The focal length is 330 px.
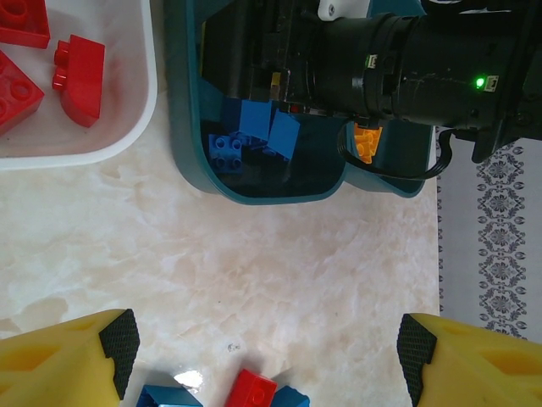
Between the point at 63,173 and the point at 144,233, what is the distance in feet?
0.230

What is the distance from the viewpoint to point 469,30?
153mm

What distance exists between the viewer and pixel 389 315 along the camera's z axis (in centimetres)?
48.0

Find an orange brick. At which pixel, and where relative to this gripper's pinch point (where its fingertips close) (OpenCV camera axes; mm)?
(366, 140), offset (113, -108, 280)

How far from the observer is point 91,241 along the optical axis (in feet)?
0.770

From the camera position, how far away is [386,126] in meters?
0.468

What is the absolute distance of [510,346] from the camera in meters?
0.071

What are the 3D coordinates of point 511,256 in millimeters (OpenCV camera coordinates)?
(425, 87, 570)

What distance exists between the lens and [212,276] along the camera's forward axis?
296 mm

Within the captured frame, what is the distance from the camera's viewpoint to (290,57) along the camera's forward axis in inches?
7.44

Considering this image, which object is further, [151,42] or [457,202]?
[457,202]

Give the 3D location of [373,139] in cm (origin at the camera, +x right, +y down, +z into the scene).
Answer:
(13.5, -8.3, 41.4)

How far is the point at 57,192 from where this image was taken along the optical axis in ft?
0.726

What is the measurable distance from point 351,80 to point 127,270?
204mm

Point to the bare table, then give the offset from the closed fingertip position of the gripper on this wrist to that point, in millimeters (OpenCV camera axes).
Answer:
(279, 271), offset (14, 34, 253)

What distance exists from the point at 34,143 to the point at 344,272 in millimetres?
343

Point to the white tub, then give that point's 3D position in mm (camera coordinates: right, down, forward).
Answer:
[144,102], at (-71, -61, 195)

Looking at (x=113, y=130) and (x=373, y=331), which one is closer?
(x=113, y=130)

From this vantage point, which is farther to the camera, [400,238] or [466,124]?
[400,238]

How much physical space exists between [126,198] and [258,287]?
15.2 centimetres
